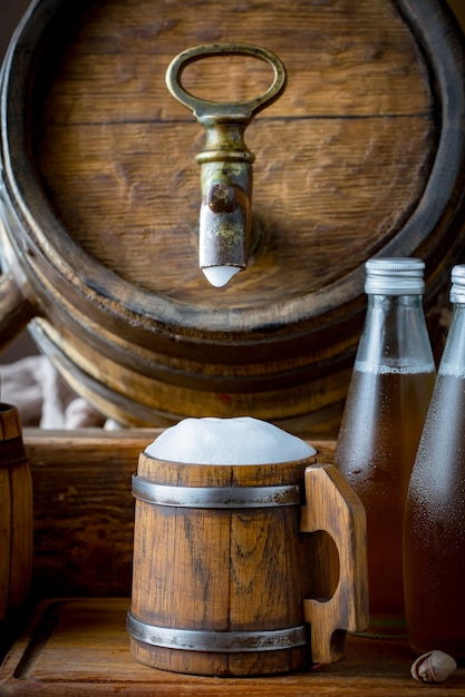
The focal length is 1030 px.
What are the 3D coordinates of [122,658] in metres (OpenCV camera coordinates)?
(-0.08, 0.23, 0.77)

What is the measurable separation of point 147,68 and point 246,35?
4.0 inches

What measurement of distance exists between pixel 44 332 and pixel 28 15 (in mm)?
313

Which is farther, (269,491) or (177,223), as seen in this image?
(177,223)

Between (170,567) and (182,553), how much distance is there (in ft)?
0.05

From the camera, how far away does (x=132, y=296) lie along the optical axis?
3.04 feet

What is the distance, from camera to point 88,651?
794 mm

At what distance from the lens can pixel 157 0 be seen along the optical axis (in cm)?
101

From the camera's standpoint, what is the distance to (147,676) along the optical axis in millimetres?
729

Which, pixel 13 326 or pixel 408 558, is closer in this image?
pixel 408 558

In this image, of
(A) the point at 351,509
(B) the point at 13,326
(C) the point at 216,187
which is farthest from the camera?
(B) the point at 13,326

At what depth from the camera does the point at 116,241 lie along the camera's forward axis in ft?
3.21

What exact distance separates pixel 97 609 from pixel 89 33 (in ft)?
1.79

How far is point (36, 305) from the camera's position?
104 cm

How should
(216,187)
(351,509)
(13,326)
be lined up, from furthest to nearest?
1. (13,326)
2. (216,187)
3. (351,509)

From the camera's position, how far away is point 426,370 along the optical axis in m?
0.84

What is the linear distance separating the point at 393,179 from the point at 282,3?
206mm

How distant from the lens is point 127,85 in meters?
1.00

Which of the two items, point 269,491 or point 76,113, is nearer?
point 269,491

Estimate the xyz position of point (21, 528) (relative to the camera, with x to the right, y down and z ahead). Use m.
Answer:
(-0.17, 0.15, 0.85)

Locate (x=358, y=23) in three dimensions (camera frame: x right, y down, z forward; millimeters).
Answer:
(122, -316, 1003)

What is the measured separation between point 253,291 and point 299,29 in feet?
0.87

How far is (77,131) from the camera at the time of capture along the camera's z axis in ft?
3.27
